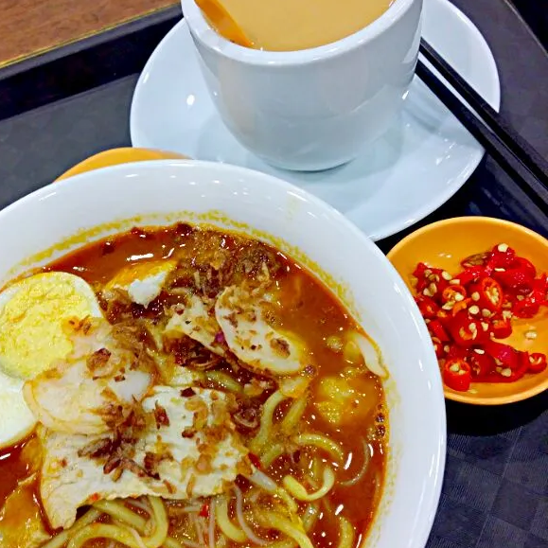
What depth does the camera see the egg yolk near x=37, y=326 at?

35.3 cm

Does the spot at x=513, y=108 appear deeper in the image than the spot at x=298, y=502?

yes

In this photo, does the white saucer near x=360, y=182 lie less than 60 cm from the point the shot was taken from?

yes

